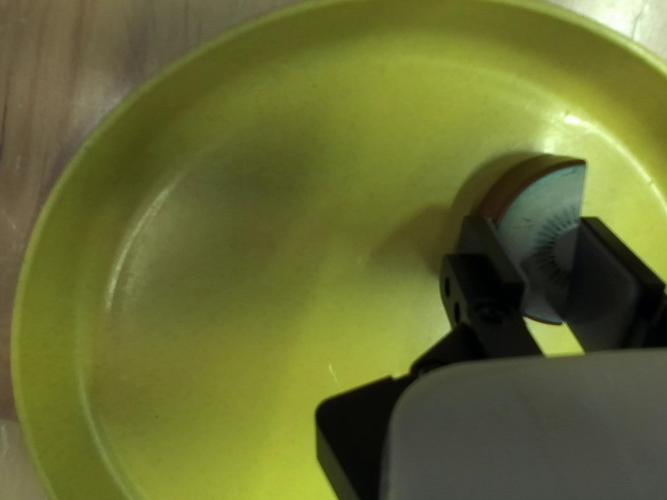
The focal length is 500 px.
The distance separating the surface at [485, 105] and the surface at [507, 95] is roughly 0.7 centimeters.
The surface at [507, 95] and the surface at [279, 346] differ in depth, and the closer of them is the surface at [507, 95].
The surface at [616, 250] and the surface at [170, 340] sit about 14.5 centimeters from each other.
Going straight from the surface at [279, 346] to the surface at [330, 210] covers 5.3 centimeters.
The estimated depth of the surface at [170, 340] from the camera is 17.7 centimeters.
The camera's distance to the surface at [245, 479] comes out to 19.4 centimeters.
